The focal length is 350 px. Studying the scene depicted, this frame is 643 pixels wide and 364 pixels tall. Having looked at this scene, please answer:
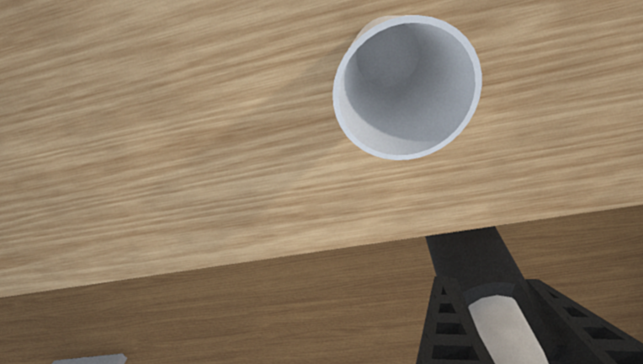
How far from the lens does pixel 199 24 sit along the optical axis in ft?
0.830

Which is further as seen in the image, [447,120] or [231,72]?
[231,72]

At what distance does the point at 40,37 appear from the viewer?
0.265 m

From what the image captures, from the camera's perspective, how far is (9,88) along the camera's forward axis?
28.9 centimetres

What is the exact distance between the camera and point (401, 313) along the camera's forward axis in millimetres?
1342

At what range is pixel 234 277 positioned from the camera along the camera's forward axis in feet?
4.244

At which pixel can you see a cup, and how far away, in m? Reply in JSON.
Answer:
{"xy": [406, 86], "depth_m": 0.253}

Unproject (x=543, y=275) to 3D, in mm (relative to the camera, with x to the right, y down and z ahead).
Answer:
(764, 323, 1195)

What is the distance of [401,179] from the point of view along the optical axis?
31.1 cm

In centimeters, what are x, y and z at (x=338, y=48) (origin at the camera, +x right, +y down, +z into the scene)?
(1.3, -9.8, 25.6)

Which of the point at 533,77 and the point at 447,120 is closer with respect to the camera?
the point at 447,120

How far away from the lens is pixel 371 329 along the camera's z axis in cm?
140.5

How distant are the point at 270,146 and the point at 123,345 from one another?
5.594ft

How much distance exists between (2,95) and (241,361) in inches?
61.65

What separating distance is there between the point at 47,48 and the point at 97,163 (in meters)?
0.101

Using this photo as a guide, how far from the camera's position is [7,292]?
1.413 feet

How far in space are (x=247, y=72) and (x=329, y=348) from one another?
146.1 centimetres

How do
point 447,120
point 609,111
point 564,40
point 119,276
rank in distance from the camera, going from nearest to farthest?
point 447,120, point 564,40, point 609,111, point 119,276
